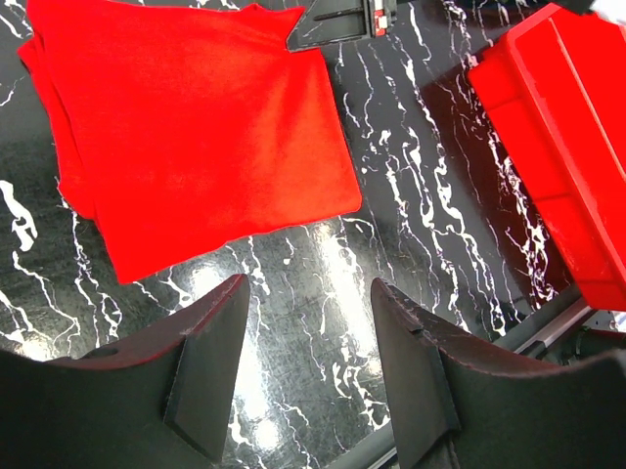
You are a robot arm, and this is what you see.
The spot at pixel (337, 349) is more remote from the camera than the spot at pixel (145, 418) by 316 mm.
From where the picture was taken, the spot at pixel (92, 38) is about 287 mm away.
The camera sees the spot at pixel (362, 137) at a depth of 423 mm.
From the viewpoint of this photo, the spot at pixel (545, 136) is 470 mm away.
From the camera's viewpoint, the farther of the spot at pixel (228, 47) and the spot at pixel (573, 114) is the spot at pixel (573, 114).
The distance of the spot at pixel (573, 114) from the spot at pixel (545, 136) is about 254 mm.
